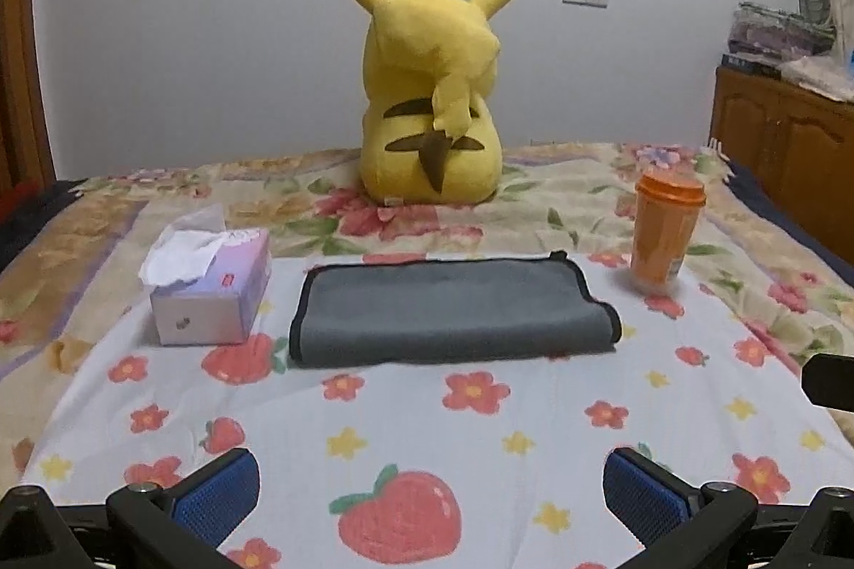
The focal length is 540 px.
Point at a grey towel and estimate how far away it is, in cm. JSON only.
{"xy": [423, 310], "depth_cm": 50.8}
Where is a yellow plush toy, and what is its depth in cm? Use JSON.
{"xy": [431, 144], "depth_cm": 76.5}
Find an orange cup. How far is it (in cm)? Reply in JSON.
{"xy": [672, 202], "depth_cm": 51.9}
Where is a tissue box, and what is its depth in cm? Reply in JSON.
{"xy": [212, 310], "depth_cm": 45.8}
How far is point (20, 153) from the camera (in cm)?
72.9
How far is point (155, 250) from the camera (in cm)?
47.5
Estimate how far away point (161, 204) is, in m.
0.827
